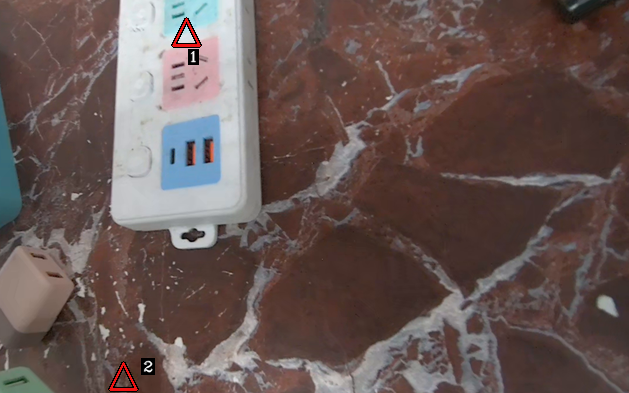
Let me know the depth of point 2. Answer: 20.6 cm
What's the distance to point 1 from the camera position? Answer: 20.9 cm
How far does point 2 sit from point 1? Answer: 18.6 cm
